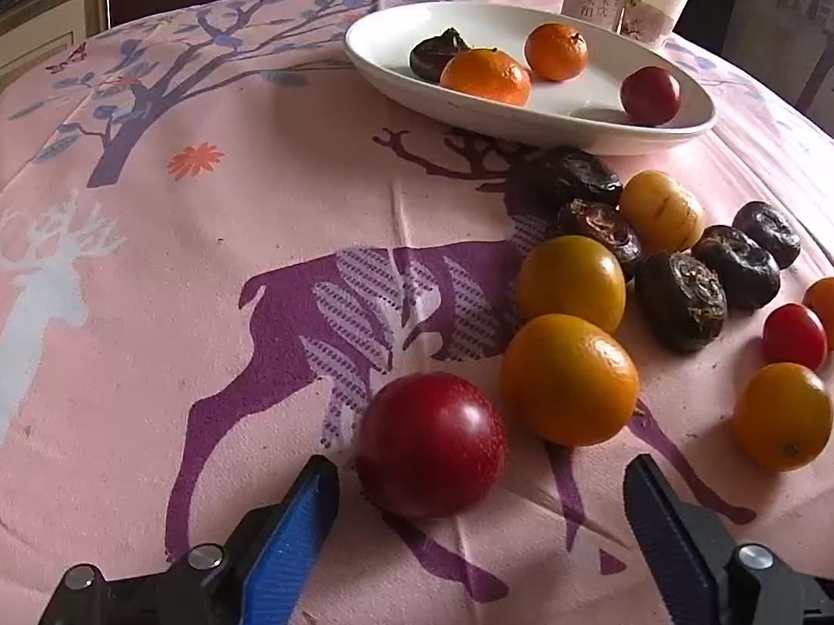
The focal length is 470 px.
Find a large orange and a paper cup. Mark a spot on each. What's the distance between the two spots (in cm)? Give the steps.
Large orange: at (569, 383), depth: about 12.1 cm
Paper cup: at (655, 4), depth: about 38.3 cm
Gap in the image plane: about 40.3 cm
Depth gap = 38.3 - 12.1 = 26.2 cm
Straight-line distance = sqrt(gap in the image plane^2 + depth gap^2) = sqrt(40.3^2 + 26.2^2) = 48.1 cm
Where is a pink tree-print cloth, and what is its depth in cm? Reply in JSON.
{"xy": [160, 283], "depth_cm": 15.5}
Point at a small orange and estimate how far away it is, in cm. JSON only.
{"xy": [488, 74], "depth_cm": 20.9}
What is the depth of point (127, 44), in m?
0.318
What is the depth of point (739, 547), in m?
0.072
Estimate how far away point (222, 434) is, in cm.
12.6
